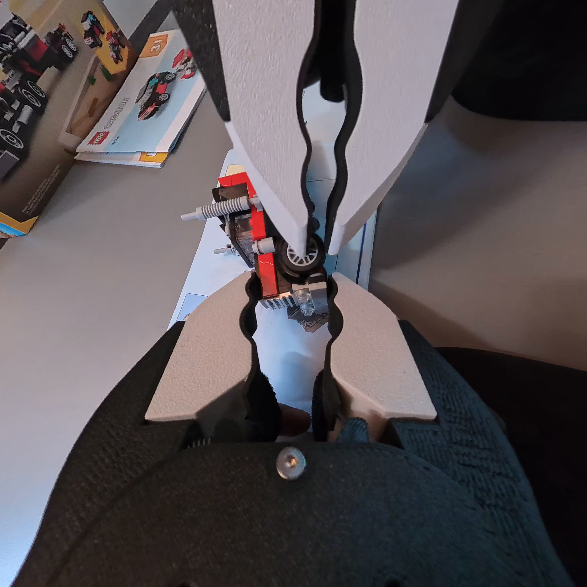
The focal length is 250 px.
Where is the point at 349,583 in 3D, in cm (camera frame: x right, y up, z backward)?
(0.8, -4.3, -3.6)

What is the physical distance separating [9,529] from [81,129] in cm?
35.1

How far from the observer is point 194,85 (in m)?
0.263

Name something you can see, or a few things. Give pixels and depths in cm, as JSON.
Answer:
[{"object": "grey-hubbed wheel", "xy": [304, 261], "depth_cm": 11.6}, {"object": "ribbed grey exhaust pipes", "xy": [219, 209], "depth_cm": 13.2}, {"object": "closed manual", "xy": [139, 117], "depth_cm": 26.5}, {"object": "desk", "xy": [95, 286], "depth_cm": 20.0}, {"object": "open instruction booklet", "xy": [222, 263], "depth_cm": 17.7}, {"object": "box", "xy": [38, 95], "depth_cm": 23.4}]

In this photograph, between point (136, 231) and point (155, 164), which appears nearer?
point (136, 231)

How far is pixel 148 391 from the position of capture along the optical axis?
6.7 cm

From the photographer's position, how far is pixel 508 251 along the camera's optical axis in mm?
135

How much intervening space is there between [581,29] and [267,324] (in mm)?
259

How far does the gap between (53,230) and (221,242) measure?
0.612 ft

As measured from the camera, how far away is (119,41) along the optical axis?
11.42 inches

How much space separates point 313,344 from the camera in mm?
143

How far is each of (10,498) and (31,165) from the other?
277 mm

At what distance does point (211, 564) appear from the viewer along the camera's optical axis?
0.038 meters

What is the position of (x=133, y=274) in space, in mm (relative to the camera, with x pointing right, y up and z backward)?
(-126, 15, -194)

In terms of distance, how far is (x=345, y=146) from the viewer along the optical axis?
0.263 feet

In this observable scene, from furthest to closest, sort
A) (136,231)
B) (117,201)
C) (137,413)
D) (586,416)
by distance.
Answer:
(117,201)
(136,231)
(586,416)
(137,413)

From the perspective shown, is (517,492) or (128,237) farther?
(128,237)

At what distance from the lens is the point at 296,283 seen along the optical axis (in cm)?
11.9
